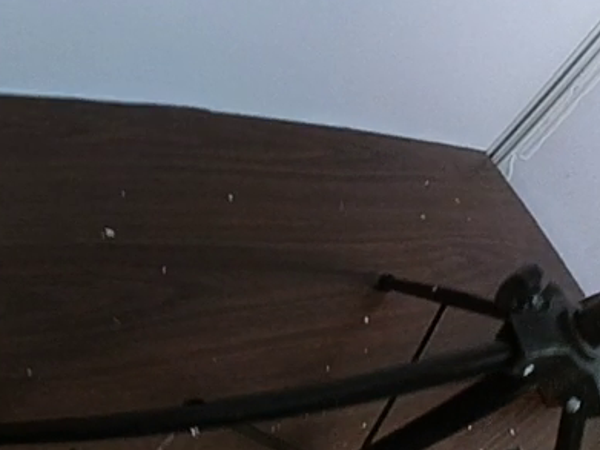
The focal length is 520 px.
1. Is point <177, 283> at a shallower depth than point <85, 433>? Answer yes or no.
no
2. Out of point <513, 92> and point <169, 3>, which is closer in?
point <169, 3>
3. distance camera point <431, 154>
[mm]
809
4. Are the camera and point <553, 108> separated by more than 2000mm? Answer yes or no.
no
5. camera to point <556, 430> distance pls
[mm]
524
